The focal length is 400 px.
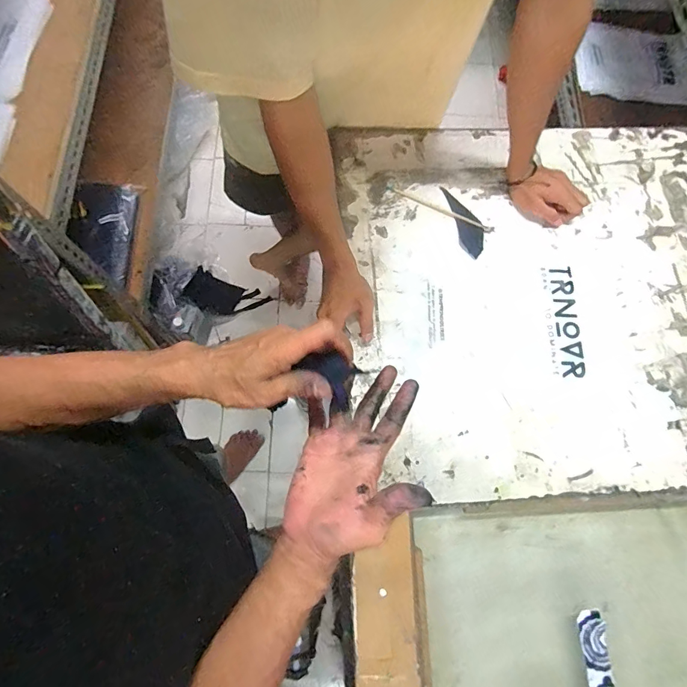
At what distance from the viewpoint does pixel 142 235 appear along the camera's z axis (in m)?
1.053

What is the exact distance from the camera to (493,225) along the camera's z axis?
2.255 feet

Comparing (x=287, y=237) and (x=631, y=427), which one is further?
(x=287, y=237)

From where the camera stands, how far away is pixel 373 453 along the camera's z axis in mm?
354

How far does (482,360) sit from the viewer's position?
628mm

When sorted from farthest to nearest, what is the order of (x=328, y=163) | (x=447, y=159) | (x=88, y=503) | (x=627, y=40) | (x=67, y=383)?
(x=627, y=40), (x=447, y=159), (x=328, y=163), (x=88, y=503), (x=67, y=383)

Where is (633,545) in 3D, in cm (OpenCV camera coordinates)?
(40.3, 28.2, 56.2)

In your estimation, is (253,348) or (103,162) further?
(103,162)

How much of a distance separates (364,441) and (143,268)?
90.1 centimetres

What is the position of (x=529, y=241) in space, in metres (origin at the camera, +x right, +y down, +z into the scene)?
(0.314, -0.172, 0.682)

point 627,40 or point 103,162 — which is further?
point 627,40

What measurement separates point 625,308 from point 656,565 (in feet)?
1.236

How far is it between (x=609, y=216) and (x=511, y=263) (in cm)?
20.3

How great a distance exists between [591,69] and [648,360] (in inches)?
41.60

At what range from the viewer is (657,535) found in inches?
22.71

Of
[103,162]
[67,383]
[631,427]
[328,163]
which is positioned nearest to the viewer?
[67,383]

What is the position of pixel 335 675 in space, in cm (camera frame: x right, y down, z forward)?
(-2.1, 92.1, 111.9)

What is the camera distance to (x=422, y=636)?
51.6 cm

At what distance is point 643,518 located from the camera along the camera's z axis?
598mm

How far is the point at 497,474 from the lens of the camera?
57.9 cm

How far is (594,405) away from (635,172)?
1.438ft

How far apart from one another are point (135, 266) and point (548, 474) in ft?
3.301

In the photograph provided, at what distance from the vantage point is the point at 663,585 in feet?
1.836
